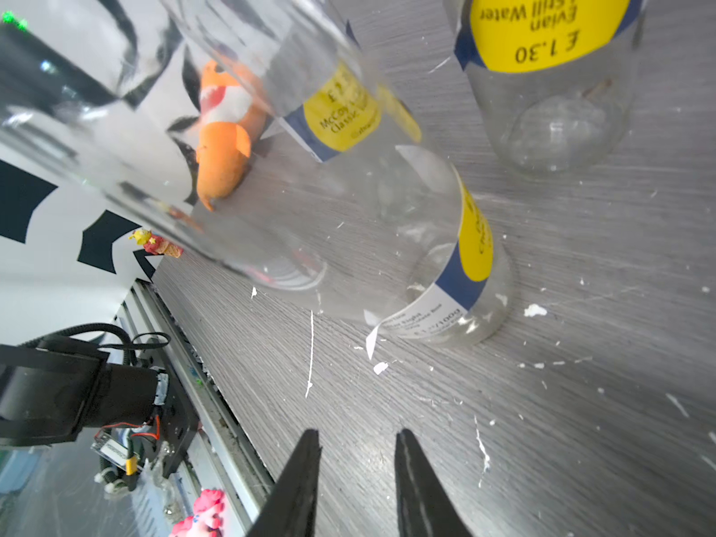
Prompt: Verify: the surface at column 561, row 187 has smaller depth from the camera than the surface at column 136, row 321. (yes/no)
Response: Yes.

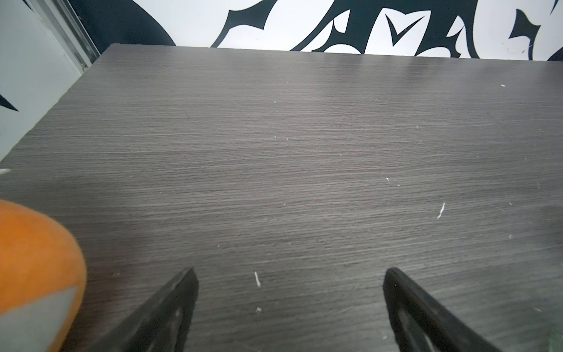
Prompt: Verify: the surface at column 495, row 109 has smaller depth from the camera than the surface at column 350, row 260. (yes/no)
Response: No.

